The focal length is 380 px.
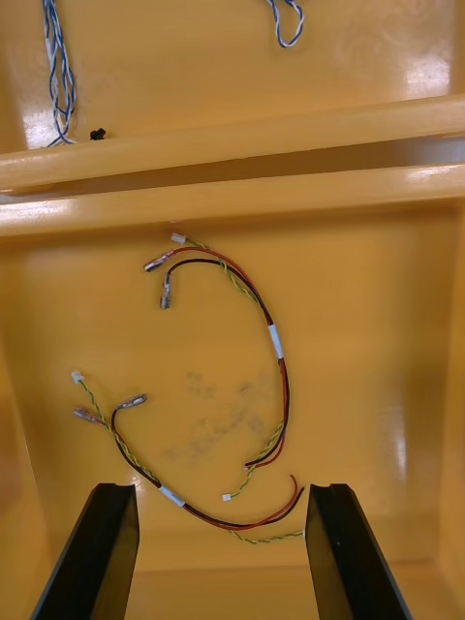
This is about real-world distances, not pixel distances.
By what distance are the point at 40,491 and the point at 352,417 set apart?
0.771ft

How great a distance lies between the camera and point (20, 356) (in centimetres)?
25.7

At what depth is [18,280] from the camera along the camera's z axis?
0.244 metres

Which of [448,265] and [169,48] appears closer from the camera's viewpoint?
[169,48]

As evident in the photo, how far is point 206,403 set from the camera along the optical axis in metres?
0.262

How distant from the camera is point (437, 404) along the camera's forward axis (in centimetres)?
26.1

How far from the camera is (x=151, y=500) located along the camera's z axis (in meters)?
0.282

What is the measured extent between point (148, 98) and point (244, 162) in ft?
0.294

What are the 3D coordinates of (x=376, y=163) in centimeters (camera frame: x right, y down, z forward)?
(6.8, -6.5, 16.9)

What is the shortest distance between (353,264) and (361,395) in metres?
0.090

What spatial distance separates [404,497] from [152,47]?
0.340 metres

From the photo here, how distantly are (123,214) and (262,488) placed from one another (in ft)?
0.709

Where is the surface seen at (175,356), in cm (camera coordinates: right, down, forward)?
(-3.2, 3.1, 25.4)

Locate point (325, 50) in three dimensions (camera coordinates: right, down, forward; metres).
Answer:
(0.056, -0.144, 0.210)

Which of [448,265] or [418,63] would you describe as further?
[448,265]

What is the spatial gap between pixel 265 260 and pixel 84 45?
0.159 meters

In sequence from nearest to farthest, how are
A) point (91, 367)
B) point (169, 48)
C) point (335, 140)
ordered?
1. point (335, 140)
2. point (169, 48)
3. point (91, 367)

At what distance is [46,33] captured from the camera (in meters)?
0.210

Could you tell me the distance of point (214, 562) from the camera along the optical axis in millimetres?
295

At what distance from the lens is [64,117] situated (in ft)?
0.721

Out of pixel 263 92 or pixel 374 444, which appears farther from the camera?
pixel 374 444

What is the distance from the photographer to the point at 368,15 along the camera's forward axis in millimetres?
206

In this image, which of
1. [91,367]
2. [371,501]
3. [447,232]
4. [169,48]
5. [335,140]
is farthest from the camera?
[371,501]
